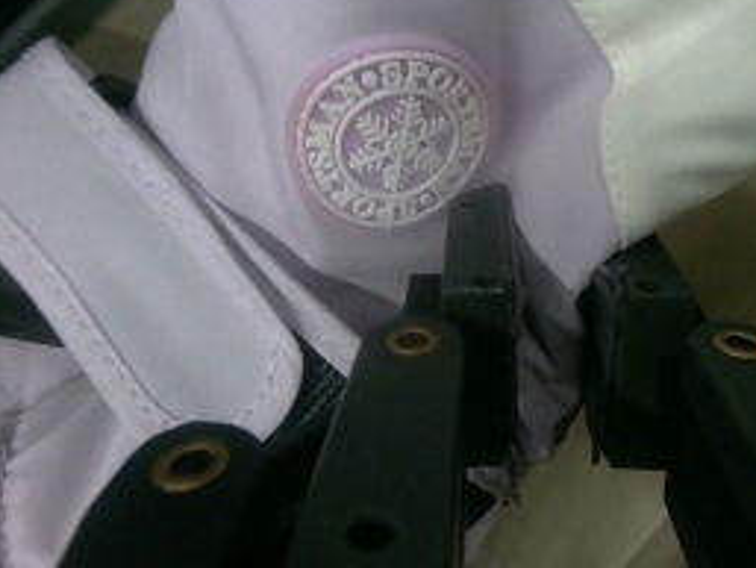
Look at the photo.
estimated width of the round snowflake badge: 3 cm
